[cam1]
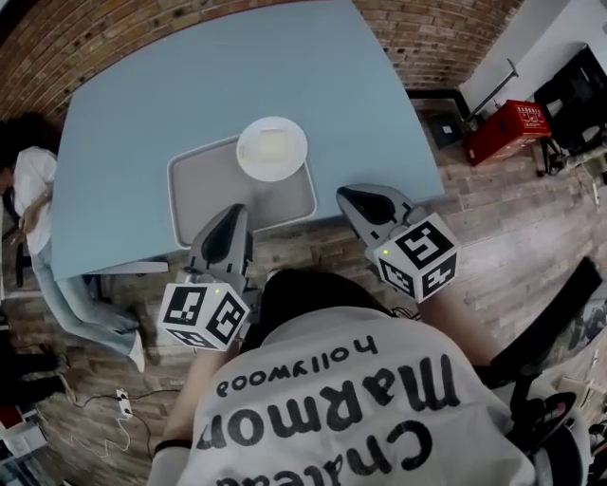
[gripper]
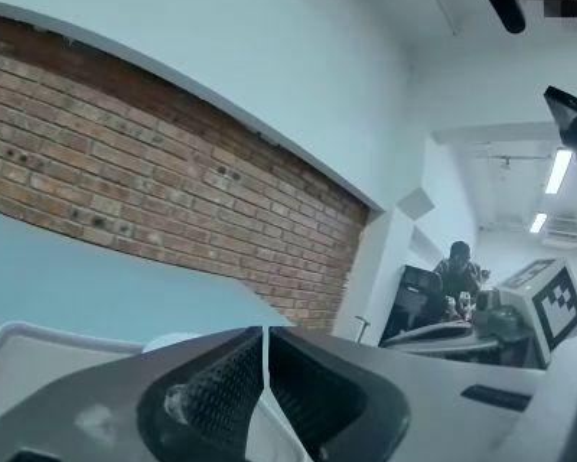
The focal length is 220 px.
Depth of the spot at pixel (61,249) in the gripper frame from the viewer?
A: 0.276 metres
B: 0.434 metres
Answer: B: 0.434 metres
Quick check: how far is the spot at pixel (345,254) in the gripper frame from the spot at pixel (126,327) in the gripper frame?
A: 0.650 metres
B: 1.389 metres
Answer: B: 1.389 metres
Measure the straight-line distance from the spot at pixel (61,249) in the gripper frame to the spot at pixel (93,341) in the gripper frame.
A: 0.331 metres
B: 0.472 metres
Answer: B: 0.472 metres
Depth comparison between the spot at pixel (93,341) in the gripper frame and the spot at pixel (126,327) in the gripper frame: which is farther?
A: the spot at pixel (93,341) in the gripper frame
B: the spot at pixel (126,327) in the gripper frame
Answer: B: the spot at pixel (126,327) in the gripper frame
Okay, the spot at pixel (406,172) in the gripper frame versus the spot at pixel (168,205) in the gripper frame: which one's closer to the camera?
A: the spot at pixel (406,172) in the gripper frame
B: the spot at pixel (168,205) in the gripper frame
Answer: B: the spot at pixel (168,205) in the gripper frame
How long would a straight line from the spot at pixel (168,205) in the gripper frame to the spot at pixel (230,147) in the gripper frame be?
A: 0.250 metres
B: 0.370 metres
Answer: B: 0.370 metres
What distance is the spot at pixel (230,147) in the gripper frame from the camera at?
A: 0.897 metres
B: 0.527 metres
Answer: A: 0.897 metres
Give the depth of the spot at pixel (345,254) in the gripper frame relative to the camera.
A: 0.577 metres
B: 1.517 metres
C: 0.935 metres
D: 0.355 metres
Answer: B: 1.517 metres
